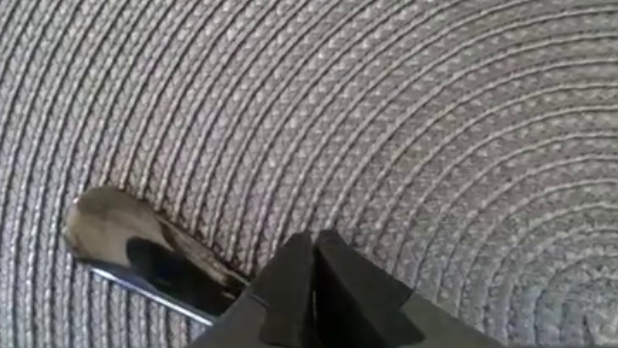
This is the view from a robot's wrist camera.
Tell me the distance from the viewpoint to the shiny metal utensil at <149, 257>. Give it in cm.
approx. 10.2 cm
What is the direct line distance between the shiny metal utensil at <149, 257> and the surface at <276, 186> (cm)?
approx. 3.3 cm
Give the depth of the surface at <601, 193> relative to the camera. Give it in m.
approx. 0.105 m
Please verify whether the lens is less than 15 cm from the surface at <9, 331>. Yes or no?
yes
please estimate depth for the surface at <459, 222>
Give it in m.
approx. 0.106 m
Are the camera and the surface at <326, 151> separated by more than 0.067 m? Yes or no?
yes
